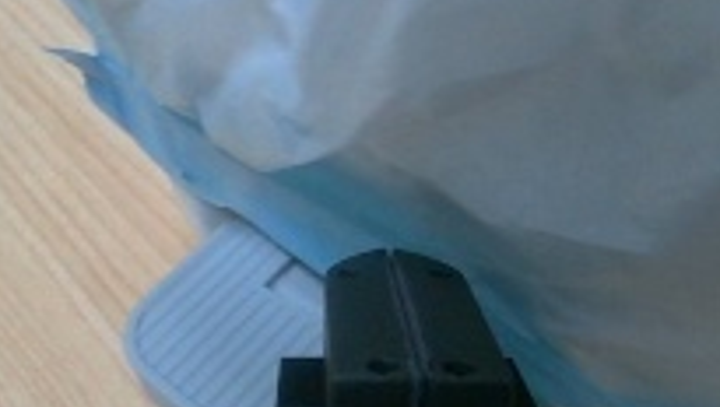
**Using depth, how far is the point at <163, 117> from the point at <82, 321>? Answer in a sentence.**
The Euclidean distance from the point at <163, 117> to the point at <82, 321> measures 68 millimetres.

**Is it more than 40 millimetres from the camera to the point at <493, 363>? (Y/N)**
Y

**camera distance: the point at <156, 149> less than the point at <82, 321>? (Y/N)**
Y

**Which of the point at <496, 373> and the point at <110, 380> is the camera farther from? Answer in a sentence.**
Of the point at <496, 373> and the point at <110, 380>, the one farther from the camera is the point at <110, 380>.

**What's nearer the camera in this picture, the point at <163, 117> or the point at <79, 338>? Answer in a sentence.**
In this photo, of the point at <163, 117> and the point at <79, 338>, the one closer to the camera is the point at <163, 117>.

